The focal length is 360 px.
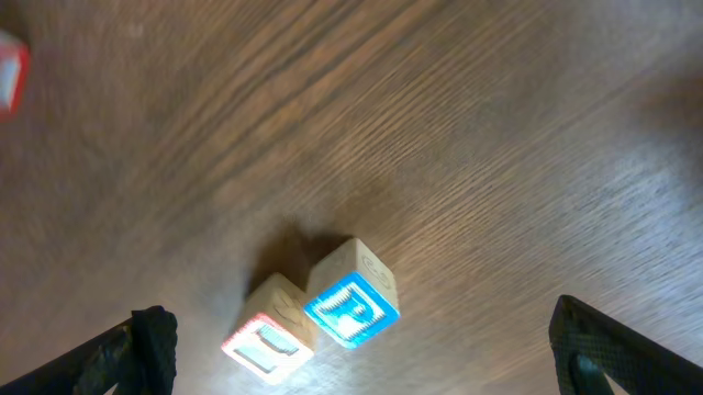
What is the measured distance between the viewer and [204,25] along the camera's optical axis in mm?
138

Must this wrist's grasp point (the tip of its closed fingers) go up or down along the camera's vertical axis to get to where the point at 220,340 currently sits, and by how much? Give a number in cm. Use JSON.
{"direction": "down", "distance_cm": 4.4}

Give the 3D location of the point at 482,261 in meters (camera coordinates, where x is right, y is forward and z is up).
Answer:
(0.063, 0.171, -0.031)

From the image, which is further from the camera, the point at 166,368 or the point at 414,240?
the point at 414,240

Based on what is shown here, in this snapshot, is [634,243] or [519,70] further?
[634,243]

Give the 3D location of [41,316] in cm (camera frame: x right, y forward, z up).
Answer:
(-17.0, 19.3, -6.5)

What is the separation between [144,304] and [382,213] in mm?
135

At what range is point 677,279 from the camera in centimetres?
17.1

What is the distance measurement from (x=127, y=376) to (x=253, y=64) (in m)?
0.11

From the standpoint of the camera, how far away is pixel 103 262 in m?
0.18

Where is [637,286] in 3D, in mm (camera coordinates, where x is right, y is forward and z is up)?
(140, 173, -44)

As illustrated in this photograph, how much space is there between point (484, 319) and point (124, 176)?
18.8 centimetres

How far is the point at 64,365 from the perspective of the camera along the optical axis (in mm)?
62

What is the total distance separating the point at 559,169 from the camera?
0.15 m

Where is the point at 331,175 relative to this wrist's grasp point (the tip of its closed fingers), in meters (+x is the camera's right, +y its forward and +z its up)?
(-0.008, 0.062, 0.044)

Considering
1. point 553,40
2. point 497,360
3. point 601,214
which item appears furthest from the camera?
point 497,360

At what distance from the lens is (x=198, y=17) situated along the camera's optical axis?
0.451 feet

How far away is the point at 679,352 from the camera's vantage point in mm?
187

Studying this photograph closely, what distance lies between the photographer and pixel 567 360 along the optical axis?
0.265ft

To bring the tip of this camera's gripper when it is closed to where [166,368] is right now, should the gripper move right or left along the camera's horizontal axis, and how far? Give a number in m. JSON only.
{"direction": "left", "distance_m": 0.044}

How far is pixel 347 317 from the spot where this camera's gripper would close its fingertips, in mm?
56

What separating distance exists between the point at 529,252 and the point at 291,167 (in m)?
0.12

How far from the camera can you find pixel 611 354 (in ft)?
0.22

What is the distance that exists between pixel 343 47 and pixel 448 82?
0.04 metres

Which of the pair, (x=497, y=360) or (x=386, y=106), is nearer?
(x=386, y=106)

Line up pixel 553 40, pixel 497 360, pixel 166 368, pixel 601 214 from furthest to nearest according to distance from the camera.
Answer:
pixel 497 360 > pixel 601 214 > pixel 553 40 > pixel 166 368

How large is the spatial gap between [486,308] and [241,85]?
15.7 cm
